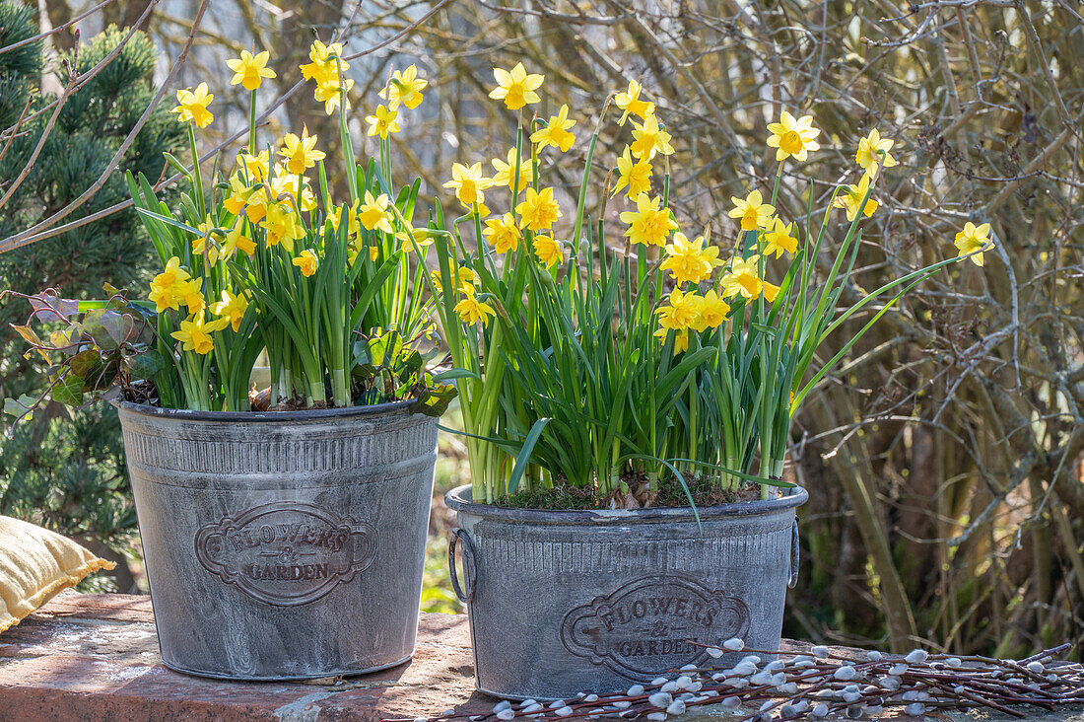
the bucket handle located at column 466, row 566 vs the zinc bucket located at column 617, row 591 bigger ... The zinc bucket.
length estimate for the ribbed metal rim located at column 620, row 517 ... 251 millimeters.
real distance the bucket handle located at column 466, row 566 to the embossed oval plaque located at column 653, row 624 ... 143 millimeters.
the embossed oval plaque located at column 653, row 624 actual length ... 134 millimeters.
